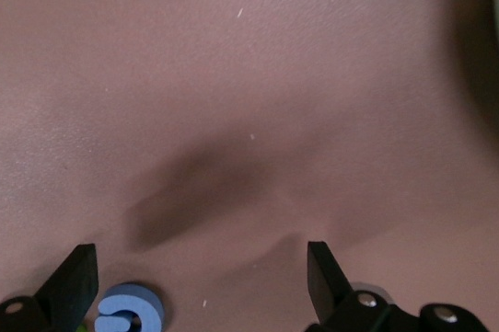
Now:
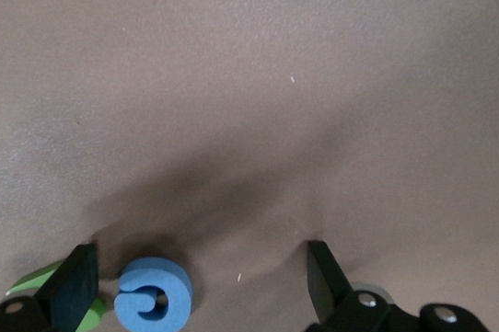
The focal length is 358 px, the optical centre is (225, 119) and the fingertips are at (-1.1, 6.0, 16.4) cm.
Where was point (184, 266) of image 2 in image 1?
[157, 291]
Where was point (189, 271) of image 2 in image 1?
[161, 296]
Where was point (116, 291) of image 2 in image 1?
[96, 315]
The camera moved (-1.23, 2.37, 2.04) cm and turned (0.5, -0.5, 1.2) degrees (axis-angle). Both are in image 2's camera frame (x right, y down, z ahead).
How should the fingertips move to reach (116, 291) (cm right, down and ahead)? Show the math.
Same point in image 1: (96, 315)
Lens distortion: small
Without the rotation = (96, 315) rotated by (-0.5, 0.5, -1.2) degrees = (103, 321)
Shift in y = 321 - 291 = 30 px
Pixels from centre = 321 - 119 = 202 px
Depth = (focal length · move down - pixels from centre · move ahead) / shift = (358 · 2.37 - 202 · 2.04) / 30 = (848.46 - 412.08) / 30 = 436.38 / 30 = 14.5 cm
Right of the camera ≈ -4.5 cm
Down from the camera ≈ 7.1 cm
From the fingertips = (right, down, depth) - fingertips = (-4.5, 7.1, 14.5) - (-1.1, 6.0, 16.4) = (-3.4, 1.1, -1.9) cm
Between the fingers? maybe
